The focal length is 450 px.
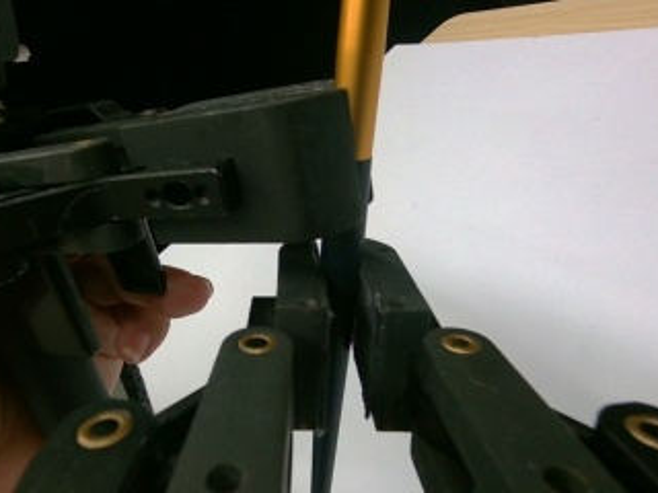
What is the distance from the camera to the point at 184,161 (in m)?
0.062

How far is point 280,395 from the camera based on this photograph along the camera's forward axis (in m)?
0.069

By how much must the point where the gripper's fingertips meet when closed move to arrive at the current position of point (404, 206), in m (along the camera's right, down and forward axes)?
(0.059, -0.040, 0.249)

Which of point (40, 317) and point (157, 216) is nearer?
point (157, 216)

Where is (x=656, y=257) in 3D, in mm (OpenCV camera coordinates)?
(166, 6, 239)

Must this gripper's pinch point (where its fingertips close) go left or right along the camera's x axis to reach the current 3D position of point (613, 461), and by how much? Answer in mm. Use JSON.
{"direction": "right", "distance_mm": 41}

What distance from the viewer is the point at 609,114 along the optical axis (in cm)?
32.7

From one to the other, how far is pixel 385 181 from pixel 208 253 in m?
0.196

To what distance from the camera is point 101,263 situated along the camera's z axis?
12.6 cm

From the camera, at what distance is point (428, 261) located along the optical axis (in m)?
0.310

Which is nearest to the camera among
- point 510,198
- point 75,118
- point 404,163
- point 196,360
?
point 75,118

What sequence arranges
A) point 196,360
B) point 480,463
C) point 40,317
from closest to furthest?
1. point 480,463
2. point 40,317
3. point 196,360

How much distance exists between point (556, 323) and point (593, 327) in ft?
0.053

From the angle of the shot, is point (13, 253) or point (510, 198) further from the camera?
point (510, 198)

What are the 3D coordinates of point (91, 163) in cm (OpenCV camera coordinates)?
(-3.5, -1.2, 6.2)

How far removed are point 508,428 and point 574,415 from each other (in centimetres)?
17.2

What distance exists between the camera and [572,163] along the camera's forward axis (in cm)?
31.1

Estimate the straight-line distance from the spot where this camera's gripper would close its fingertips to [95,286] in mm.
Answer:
74

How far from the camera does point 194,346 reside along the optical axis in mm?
366

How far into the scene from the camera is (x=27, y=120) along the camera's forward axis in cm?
9.6

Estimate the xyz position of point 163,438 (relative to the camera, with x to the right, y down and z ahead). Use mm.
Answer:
(-26, 30, 69)

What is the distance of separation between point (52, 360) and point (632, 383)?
0.228 metres

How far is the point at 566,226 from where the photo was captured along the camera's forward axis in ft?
0.911

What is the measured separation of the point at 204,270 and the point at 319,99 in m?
0.405

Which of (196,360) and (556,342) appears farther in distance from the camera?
(196,360)

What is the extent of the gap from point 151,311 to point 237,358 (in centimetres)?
7.3

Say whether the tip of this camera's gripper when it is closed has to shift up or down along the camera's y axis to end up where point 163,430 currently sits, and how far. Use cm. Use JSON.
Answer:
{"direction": "down", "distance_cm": 2.1}
